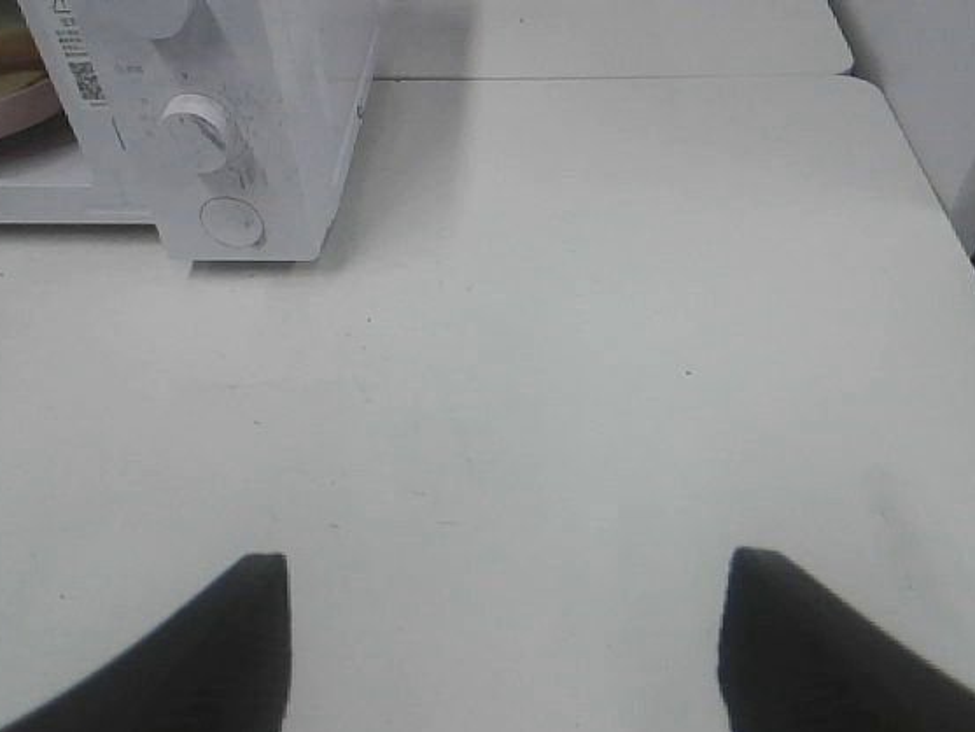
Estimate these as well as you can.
[INFO] gripper move toward the microwave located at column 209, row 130: Left 144 millimeters; up 34 millimeters; forward 369 millimeters
